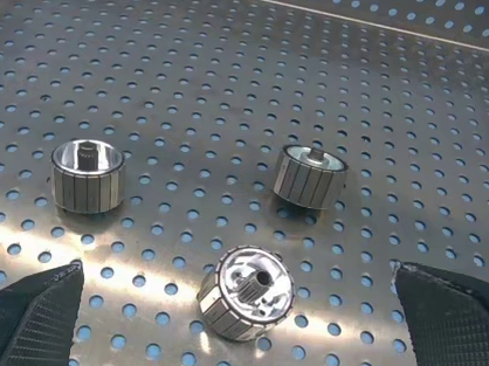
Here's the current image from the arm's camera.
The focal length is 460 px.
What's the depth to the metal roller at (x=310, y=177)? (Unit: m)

around 0.243 meters

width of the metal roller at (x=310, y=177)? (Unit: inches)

around 1.5 inches

